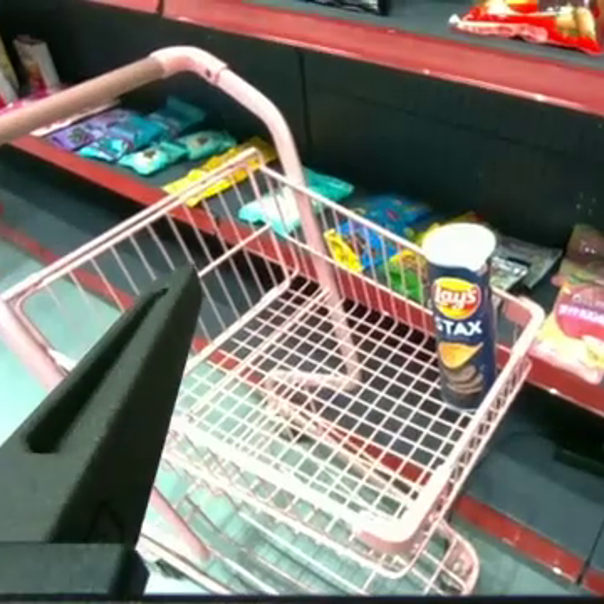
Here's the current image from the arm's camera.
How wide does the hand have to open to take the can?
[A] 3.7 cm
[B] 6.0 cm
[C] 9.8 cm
B
